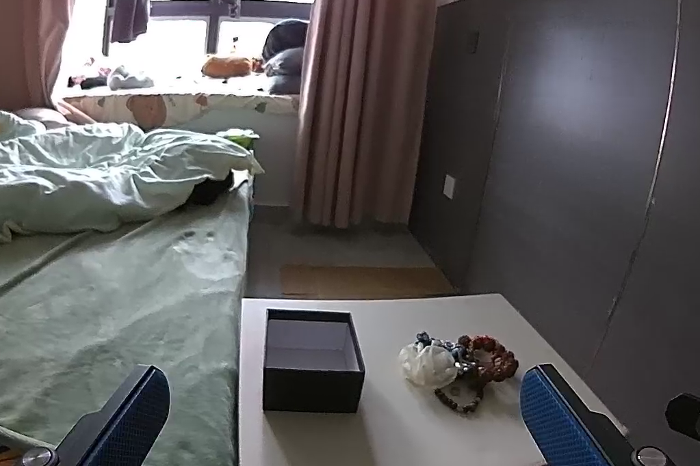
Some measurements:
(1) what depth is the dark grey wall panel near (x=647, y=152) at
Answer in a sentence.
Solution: The dark grey wall panel near (x=647, y=152) sits 70.8 cm from the camera.
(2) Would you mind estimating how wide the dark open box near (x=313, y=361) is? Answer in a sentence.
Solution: Width-wise, the dark open box near (x=313, y=361) comes in at 10.4 cm.
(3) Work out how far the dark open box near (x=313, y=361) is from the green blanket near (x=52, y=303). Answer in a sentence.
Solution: The actual distance between the dark open box near (x=313, y=361) and the green blanket near (x=52, y=303) is close to 41.5 cm.
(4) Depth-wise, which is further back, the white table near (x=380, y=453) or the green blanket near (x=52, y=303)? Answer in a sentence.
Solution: In this photo, of the white table near (x=380, y=453) and the green blanket near (x=52, y=303), the more distant one is the green blanket.
